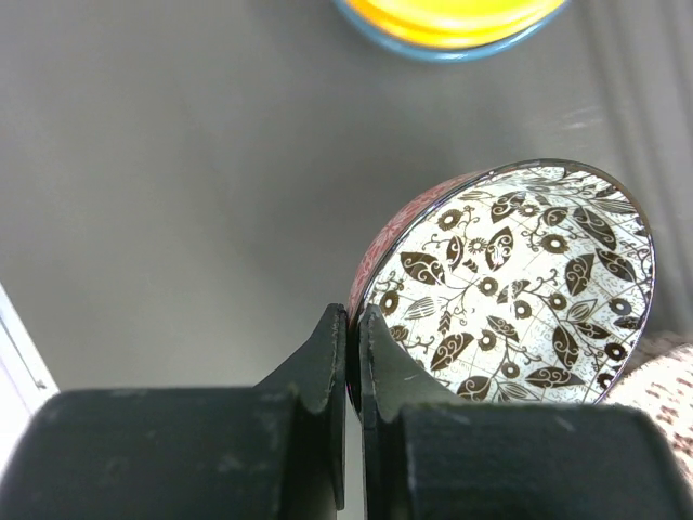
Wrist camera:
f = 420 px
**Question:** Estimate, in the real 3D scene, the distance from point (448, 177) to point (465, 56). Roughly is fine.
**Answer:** Approx. 0.07 m

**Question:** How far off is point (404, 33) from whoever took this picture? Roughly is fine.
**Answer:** Approx. 0.15 m

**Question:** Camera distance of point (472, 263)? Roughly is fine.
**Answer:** Approx. 0.18 m

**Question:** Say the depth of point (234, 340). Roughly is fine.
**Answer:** Approx. 0.26 m

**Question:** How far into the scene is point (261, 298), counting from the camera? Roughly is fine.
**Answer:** Approx. 0.25 m

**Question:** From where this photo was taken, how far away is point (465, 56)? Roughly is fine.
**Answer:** Approx. 0.17 m

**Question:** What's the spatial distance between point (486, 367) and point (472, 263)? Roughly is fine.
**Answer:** Approx. 0.05 m

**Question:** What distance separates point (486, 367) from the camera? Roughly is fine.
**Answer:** Approx. 0.18 m

